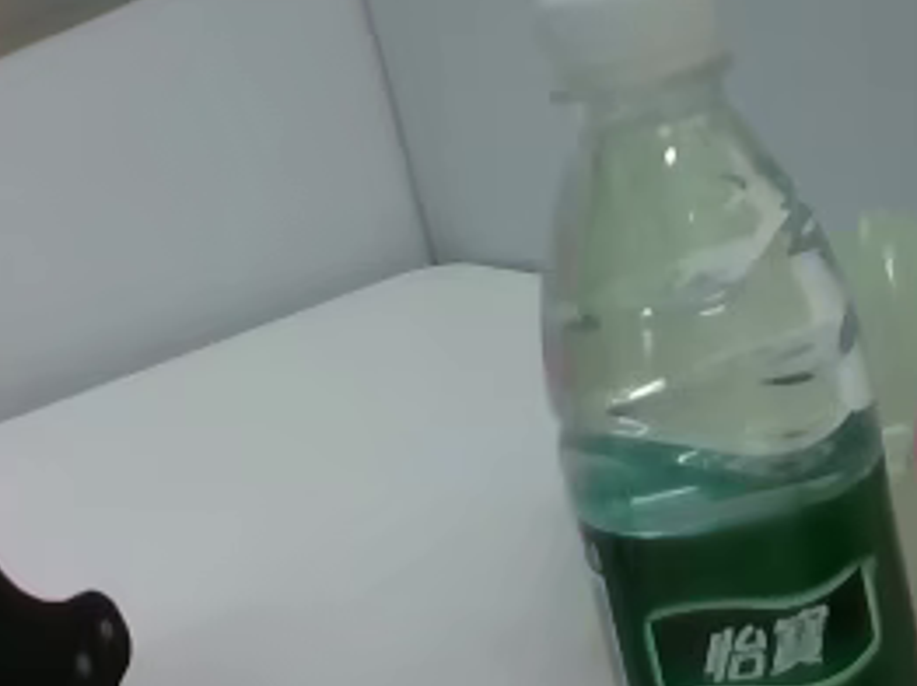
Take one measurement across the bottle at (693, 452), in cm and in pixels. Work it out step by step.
Actual size ≈ 5.6 cm
Edges: (569, 477), (875, 417)
Size in pixels = √((875 - 569)² + (477 - 417)²) = 312 px
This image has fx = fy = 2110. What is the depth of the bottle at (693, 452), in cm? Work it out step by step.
Distance = focal length × actual size / size in pixels = 2110 × 5.6 / 312 = 37.9 cm
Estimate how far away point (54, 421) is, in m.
0.86
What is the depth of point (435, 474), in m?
0.69
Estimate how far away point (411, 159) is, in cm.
97.9
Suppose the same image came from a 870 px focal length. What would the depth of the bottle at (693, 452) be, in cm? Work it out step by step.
Distance = focal length × actual size / size in pixels = 870 × 5.6 / 312 = 15.6 cm
